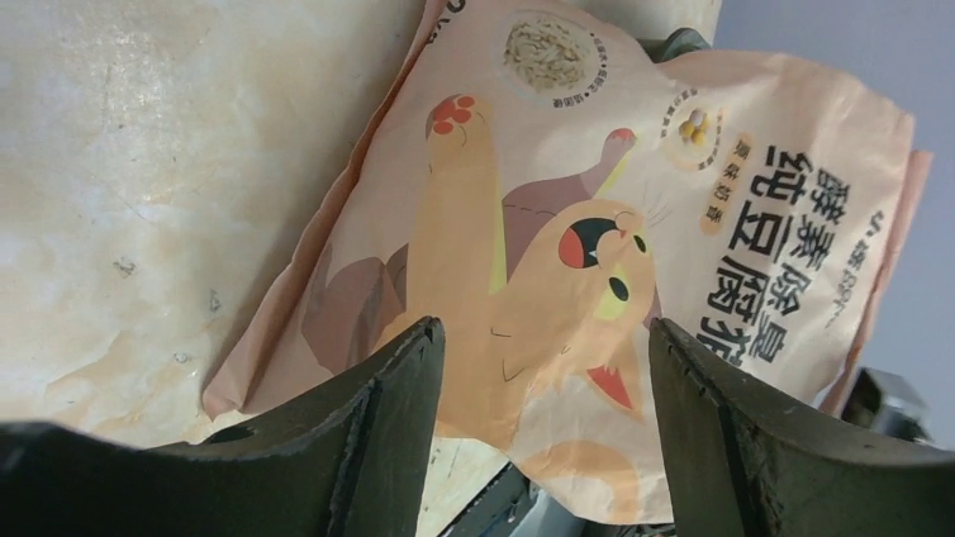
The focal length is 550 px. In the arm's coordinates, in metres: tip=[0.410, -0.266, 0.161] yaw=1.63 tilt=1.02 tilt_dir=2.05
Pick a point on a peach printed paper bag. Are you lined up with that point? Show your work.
Peach printed paper bag: pixel (598, 190)
Spot straight below the gripper: (246, 207)
Error right in the image ≈ 0.095 m
Error up in the image ≈ 0.000 m
Image right, in the arm's axes = (cos(yaw), sin(yaw)) = (cos(1.63), sin(1.63)) = (-0.059, 0.998)
Image up, in the arm's axes = (-sin(yaw), cos(yaw)) = (-0.998, -0.059)
Move = error right × image right + error up × image up = 0.095 × (-0.059, 0.998) + 0.000 × (-0.998, -0.059) = (-0.006, 0.095) m
Goal = tip + move = (0.410, -0.266) + (-0.006, 0.095) = (0.404, -0.171) m
Length of the move = √((-0.006)² + 0.095²) = 0.095 m
Lined up (within 0.02 m)? 0.095 ≥ 0.02, so no
